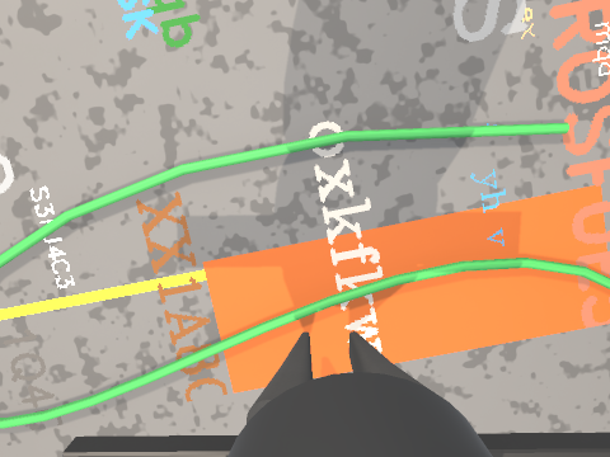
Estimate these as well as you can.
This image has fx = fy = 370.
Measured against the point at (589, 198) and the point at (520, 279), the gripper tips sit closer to the point at (520, 279).
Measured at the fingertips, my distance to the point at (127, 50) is 14.1 cm.
